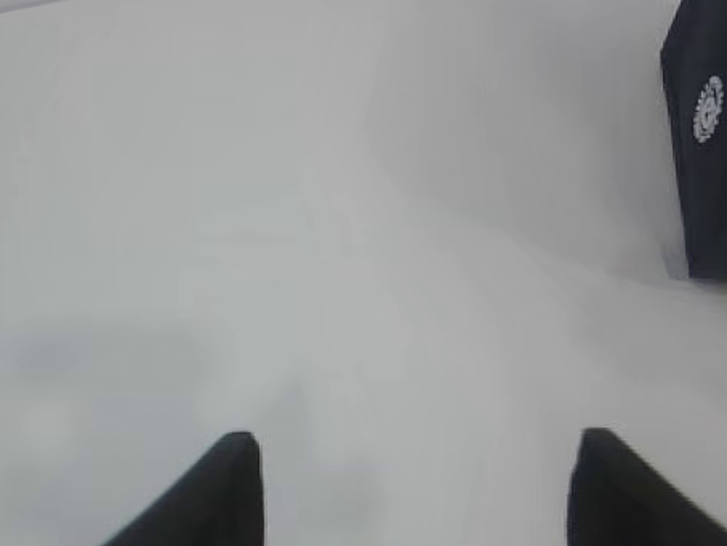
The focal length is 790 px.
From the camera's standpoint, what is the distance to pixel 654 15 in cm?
59.7

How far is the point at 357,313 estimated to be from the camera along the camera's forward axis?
0.459m

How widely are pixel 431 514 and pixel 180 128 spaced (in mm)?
336

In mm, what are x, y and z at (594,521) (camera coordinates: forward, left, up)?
(101, -30, -32)

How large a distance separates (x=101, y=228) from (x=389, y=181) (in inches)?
7.48

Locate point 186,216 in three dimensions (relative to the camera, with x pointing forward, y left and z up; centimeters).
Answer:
(52.1, 11.5, 3.7)

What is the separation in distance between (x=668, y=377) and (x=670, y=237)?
9.7cm

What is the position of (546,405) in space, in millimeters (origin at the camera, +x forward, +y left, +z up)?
(410, -96, -70)

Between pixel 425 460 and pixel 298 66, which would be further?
pixel 298 66

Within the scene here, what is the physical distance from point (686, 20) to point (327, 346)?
1.029 ft

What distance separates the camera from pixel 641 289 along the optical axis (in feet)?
1.469

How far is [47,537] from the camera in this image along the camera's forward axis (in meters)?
0.399

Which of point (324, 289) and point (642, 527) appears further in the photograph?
point (324, 289)

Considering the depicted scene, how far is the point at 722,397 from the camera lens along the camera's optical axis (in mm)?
402

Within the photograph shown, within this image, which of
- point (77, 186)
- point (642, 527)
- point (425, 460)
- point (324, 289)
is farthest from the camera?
point (77, 186)

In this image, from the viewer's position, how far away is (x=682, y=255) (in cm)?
45.9

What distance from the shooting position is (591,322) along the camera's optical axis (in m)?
0.438

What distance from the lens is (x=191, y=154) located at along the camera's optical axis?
1.828ft

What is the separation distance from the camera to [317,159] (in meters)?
0.541

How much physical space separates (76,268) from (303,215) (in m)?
0.145

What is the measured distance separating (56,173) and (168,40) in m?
0.153

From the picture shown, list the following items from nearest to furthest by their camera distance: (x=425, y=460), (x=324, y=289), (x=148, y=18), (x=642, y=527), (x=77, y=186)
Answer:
1. (x=642, y=527)
2. (x=425, y=460)
3. (x=324, y=289)
4. (x=77, y=186)
5. (x=148, y=18)
